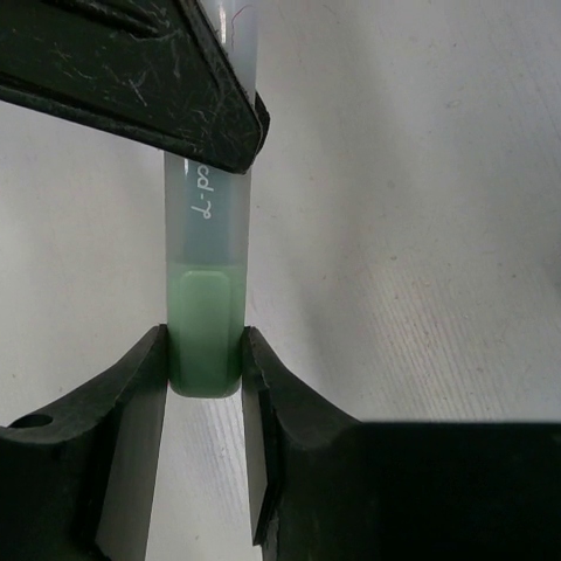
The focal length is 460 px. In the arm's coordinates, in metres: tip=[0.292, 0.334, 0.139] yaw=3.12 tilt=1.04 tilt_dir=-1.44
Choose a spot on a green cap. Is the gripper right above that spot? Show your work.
Green cap: at (205, 321)
Going straight down, the gripper lands at: (206, 338)
Gap right in the image ≈ 0.005 m
Gap up in the image ≈ 0.004 m
Image right, in the arm's axes = (cos(yaw), sin(yaw)) = (cos(3.12), sin(3.12)) = (-1.000, 0.022)
Image up, in the arm's axes = (-sin(yaw), cos(yaw)) = (-0.022, -1.000)
Move = gap right · image right + gap up · image up = 0.005 · (-1.000, 0.022) + 0.004 · (-0.022, -1.000) = (-0.005, -0.004) m
New position = tip + move = (0.292, 0.334) + (-0.005, -0.004) = (0.287, 0.330) m
Distance to move = √((-0.005)² + (-0.004)²) = 0.006 m
Lined up (within 0.02 m)? 0.006 < 0.02, so yes
